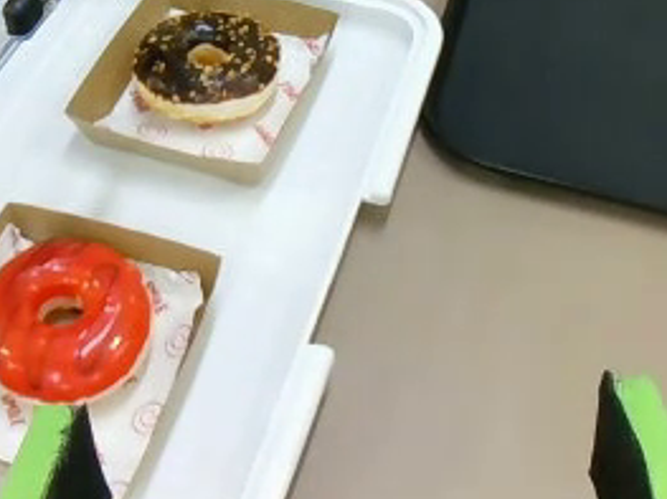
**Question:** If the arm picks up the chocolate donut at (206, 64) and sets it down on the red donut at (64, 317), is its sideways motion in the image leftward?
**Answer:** Yes

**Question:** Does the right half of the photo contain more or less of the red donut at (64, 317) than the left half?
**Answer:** Less

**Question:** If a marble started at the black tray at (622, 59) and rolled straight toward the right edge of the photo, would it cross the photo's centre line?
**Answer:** No

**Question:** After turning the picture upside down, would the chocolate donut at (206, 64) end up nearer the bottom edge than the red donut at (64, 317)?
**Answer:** Yes

